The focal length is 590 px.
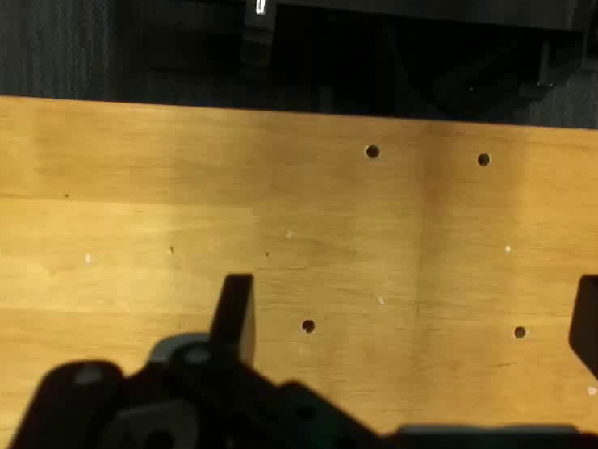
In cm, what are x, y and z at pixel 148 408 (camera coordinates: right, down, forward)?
(-2.8, 3.4, 10.8)

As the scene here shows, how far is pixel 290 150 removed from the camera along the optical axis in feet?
1.392

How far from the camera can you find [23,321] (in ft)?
1.376

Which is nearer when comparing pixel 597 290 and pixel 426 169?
pixel 597 290

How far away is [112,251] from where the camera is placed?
420 millimetres

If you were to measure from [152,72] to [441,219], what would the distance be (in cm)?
91.0

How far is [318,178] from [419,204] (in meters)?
0.076

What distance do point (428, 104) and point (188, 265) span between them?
890mm

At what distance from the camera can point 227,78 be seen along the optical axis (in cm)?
120.4

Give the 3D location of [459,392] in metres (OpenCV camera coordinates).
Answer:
(0.122, 0.128, 0.443)

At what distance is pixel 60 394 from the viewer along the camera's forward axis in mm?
100

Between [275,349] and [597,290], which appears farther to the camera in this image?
[275,349]

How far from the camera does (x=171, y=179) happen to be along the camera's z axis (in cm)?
42.0

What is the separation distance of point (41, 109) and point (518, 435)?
0.398 meters

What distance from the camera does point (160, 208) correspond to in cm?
42.1

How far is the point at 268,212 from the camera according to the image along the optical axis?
426 millimetres

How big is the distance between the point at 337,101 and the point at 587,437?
1.151 meters

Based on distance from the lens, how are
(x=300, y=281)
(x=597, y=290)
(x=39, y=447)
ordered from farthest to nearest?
1. (x=300, y=281)
2. (x=597, y=290)
3. (x=39, y=447)

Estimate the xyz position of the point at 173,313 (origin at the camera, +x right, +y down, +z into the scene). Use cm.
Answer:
(-9.0, 6.4, 42.5)

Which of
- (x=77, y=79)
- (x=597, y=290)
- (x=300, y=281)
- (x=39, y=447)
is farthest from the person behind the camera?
(x=77, y=79)

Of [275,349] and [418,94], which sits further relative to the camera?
[418,94]

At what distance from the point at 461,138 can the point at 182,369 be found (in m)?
0.362

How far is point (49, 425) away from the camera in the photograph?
9.2cm
